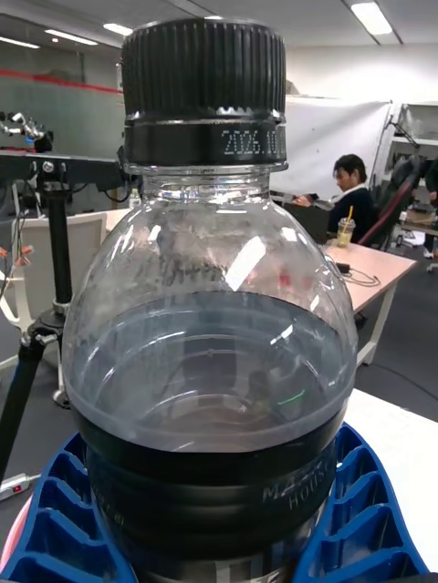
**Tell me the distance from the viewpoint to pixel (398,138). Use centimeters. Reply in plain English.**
Pixel (398,138) lies at roughly 532.8 cm from the camera.

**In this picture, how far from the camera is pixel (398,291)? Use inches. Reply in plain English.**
Pixel (398,291) sits 140.3 in from the camera.

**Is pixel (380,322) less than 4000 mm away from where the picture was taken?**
Yep

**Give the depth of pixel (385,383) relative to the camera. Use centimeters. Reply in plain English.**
The estimated depth of pixel (385,383) from the camera is 223.1 cm.

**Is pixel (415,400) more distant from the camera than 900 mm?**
Yep

